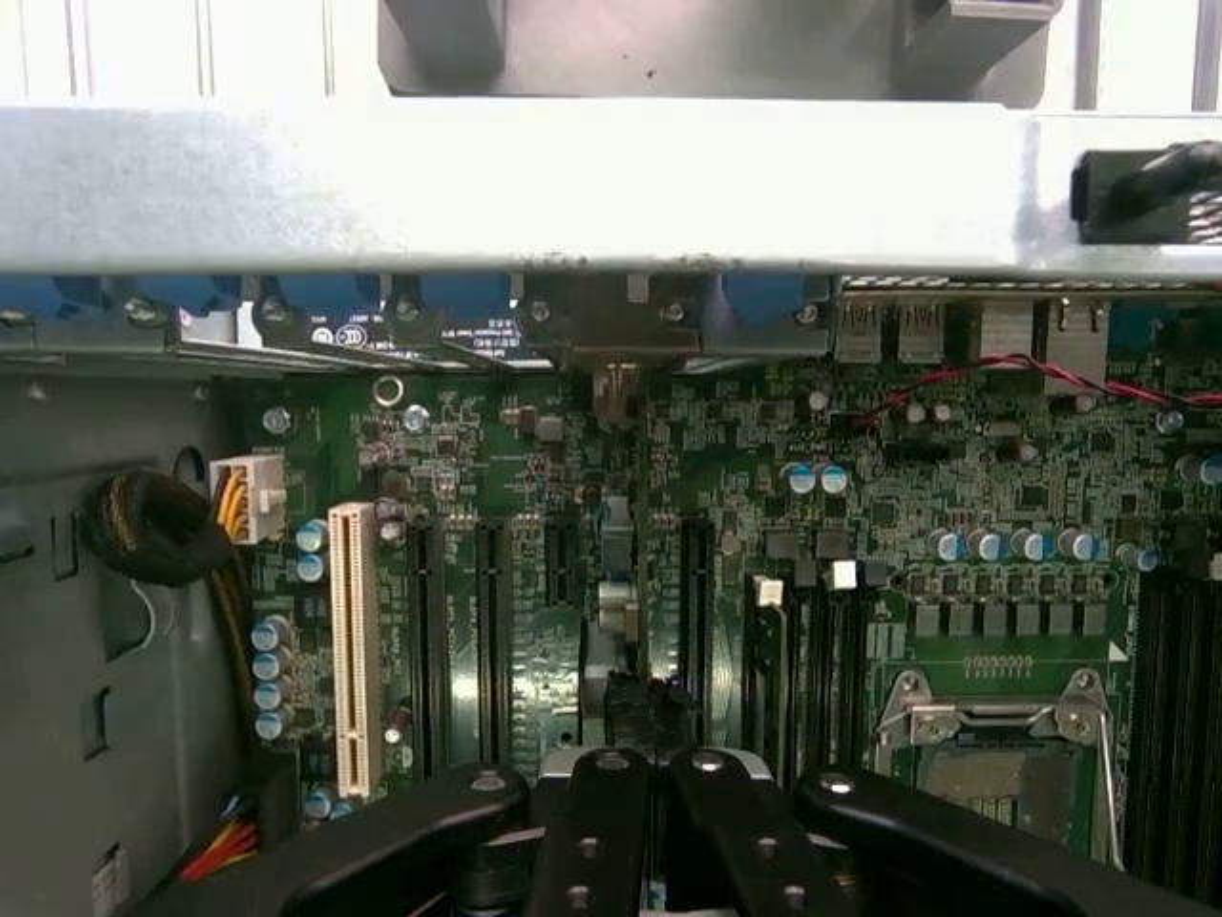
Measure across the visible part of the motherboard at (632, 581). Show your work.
True size ~ 27.5 cm
Opposite edges: (251, 561), (1138, 608)
Apparent size = sqrt((1138 - 251)**2 + (608 - 561)**2) = 888 px
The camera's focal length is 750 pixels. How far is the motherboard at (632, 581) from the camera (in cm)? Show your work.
Distance from the camera = focal length * true size / apparent size = 750 * 27.5 / 888 = 23.2 cm
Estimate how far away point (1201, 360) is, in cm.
22.6
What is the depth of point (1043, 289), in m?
0.187
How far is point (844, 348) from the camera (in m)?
0.210
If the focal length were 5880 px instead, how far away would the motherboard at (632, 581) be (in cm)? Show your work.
Distance from the camera = focal length * true size / apparent size = 5880 * 27.5 / 888 = 182.1 cm
